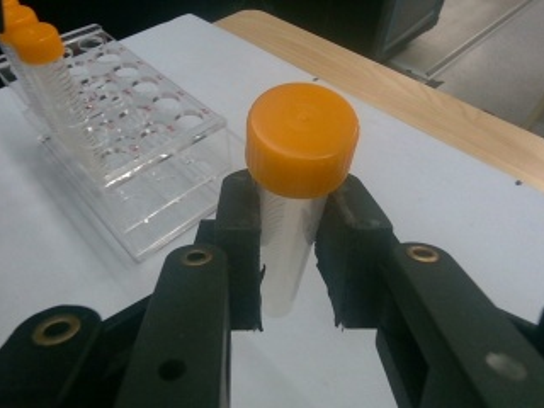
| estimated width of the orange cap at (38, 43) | 0.02 metres |
